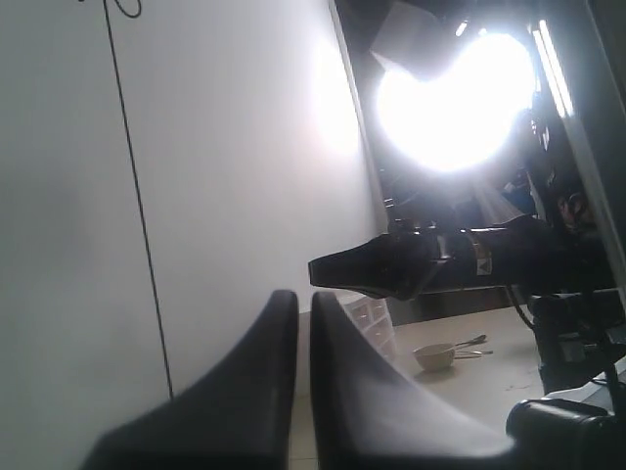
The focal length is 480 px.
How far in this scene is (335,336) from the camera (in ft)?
0.305

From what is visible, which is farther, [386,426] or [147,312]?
[147,312]

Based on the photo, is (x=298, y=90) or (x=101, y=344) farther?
(x=298, y=90)

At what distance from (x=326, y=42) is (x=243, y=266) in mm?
1050

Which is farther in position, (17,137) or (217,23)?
(217,23)

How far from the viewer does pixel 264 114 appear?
4.690 feet

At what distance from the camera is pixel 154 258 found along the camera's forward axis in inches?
38.65

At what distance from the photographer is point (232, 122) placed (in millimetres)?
1280

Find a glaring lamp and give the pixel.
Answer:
(460, 98)

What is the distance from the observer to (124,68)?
972 millimetres

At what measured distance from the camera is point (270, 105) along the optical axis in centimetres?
146.3

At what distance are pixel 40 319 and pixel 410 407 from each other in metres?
0.814

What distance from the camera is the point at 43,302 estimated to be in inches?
29.65

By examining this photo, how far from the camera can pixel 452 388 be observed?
3.794 ft

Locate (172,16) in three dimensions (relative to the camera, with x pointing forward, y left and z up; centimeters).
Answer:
(112.3, 32.0, 45.6)

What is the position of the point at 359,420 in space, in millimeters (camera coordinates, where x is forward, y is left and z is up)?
(62, -6, -27)

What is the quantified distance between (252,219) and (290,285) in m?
0.263

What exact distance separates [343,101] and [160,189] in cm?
112.6

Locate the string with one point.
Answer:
[140,208]
